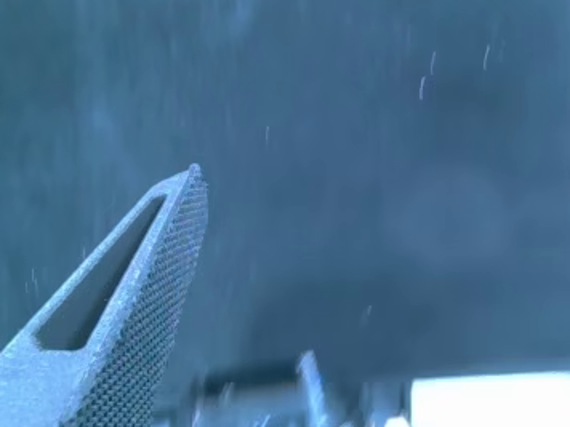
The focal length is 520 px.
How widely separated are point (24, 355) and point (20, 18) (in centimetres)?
33.6

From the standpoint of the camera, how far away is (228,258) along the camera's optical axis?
36.0cm

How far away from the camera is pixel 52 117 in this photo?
35.9 centimetres

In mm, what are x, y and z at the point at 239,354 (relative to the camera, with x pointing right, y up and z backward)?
(-30, -96, -360)

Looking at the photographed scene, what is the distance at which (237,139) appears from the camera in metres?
0.361

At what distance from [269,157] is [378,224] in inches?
3.49

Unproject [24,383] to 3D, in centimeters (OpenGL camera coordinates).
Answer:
(-3.8, -2.5, -8.1)

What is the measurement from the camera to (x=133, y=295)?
96 millimetres

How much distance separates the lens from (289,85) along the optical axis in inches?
14.23

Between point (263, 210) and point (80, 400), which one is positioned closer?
point (80, 400)

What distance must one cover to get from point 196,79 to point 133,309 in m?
0.289

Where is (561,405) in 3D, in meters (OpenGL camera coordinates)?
(0.207, -0.144, -0.364)

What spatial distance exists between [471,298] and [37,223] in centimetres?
29.8

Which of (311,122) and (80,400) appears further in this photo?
(311,122)

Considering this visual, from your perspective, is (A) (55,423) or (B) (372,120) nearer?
(A) (55,423)

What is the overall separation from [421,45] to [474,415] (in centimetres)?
27.1

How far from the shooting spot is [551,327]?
0.362 metres

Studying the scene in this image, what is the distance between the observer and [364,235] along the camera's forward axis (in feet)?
1.187

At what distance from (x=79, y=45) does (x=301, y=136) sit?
15.6cm

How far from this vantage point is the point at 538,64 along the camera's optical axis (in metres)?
0.364

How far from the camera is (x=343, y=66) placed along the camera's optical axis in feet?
1.187
